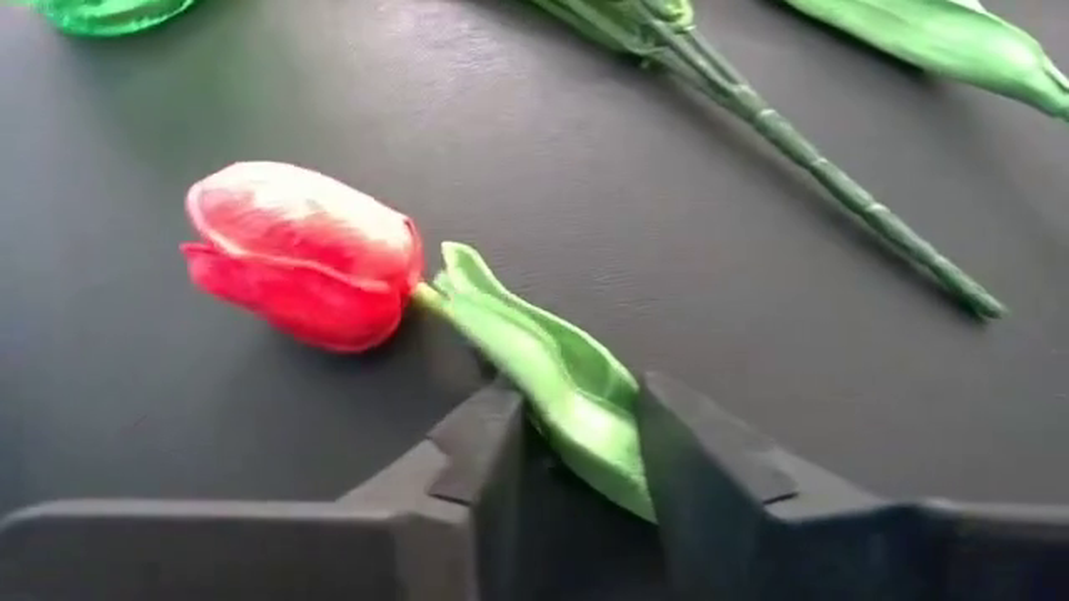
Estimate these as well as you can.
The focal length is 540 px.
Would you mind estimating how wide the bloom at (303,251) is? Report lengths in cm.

3.0 cm

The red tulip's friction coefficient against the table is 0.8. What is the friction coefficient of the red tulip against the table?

The red tulip's friction coefficient against the table is 0.8.

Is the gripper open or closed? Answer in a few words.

Partly open, around the leaf

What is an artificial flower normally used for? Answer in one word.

Decoration

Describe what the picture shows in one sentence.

A gripper is positioned around the leaf of a red artificial tulip lying on a dark surface, with other green stems and leaves nearby.

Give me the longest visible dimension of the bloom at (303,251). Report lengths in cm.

4.5 cm

